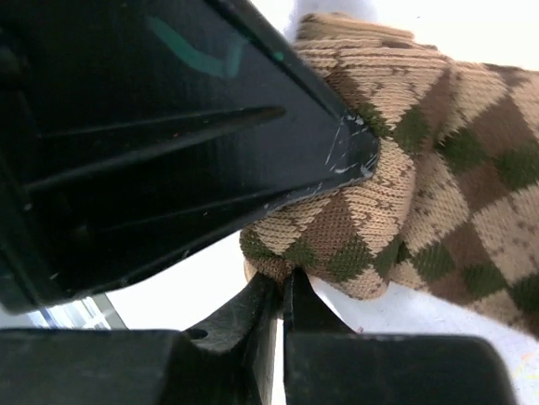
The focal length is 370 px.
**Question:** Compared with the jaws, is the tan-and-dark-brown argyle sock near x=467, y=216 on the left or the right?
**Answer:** Easy: right.

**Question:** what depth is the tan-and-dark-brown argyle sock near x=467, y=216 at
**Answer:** Maybe 10.9 cm.

